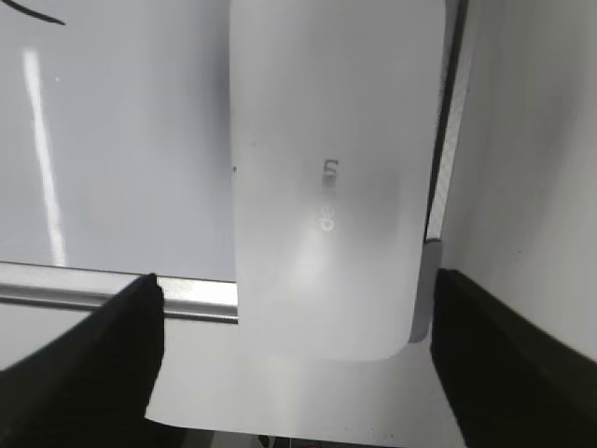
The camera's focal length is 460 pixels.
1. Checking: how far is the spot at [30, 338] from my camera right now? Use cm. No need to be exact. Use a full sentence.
The depth of the spot at [30, 338] is 22 centimetres.
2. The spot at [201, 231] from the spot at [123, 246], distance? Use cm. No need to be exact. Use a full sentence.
Going straight from the spot at [201, 231] to the spot at [123, 246] covers 3 centimetres.
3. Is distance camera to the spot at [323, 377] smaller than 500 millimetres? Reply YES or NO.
YES
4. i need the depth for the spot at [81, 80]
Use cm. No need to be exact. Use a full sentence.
Looking through the camera, the spot at [81, 80] is about 17 centimetres away.
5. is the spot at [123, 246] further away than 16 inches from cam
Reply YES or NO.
NO
